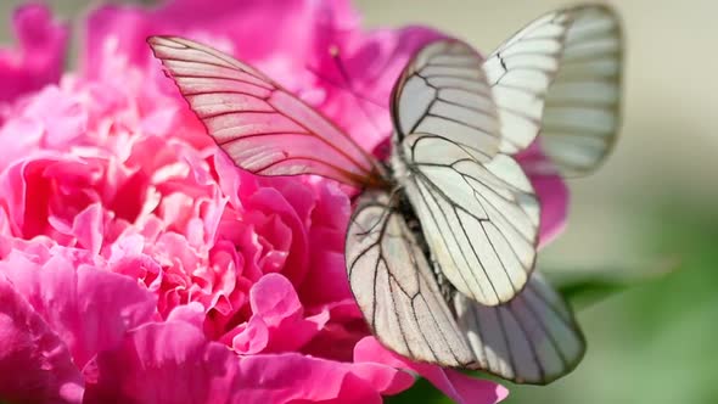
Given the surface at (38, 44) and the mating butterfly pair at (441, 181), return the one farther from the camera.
surface at (38, 44)

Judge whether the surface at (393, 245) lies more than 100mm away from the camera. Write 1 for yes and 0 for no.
1

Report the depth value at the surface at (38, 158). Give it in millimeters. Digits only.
220

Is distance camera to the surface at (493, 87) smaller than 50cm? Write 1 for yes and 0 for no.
1

